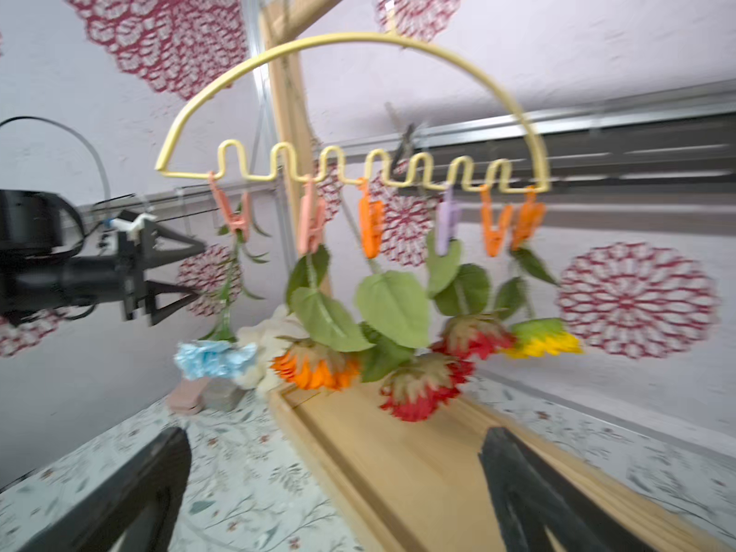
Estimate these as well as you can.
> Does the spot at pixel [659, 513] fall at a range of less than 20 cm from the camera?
No.
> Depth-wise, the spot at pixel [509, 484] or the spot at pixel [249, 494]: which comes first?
The spot at pixel [509, 484].
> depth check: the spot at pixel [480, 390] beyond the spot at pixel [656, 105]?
Yes.
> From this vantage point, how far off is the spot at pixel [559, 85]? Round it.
47 cm.
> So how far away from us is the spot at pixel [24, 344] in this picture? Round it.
48 cm.
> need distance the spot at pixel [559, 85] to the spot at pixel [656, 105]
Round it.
11 cm.
